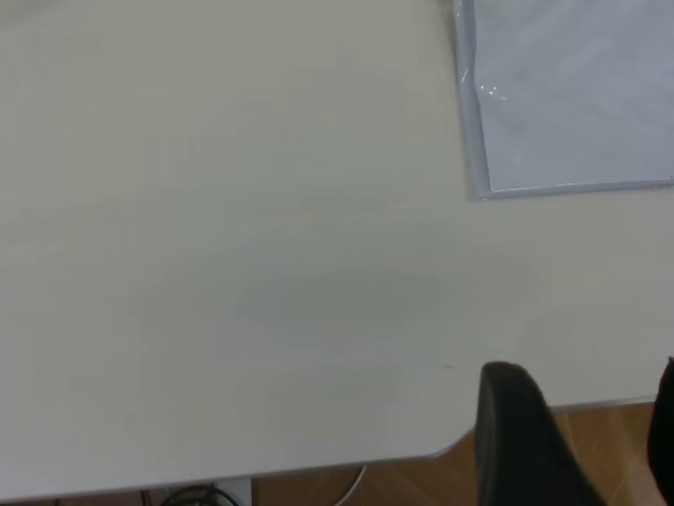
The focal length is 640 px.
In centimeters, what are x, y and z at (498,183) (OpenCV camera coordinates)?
(12.9, -6.4, 54.2)

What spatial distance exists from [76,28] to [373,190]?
1.091ft

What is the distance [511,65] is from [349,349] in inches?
12.02

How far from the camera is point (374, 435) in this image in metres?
0.458

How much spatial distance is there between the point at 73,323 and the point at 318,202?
21.3 centimetres

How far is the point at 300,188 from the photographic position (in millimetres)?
544

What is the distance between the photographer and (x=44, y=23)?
0.625m

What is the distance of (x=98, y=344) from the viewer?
0.490 metres

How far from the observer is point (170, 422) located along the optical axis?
46.4cm

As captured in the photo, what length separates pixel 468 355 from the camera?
48.1 cm

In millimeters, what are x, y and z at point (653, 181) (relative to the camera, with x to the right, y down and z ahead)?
(257, -66, 541)

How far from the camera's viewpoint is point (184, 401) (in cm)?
47.0

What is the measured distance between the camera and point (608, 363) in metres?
0.478

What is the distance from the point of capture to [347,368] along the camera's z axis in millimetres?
479

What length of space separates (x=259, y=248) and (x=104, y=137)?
177 mm

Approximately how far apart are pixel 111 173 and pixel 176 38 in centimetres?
15.3

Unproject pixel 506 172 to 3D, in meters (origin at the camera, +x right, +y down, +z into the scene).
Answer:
(0.137, -0.075, 0.547)

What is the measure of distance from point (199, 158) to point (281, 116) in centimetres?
8.2

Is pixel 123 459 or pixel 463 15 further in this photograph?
pixel 463 15
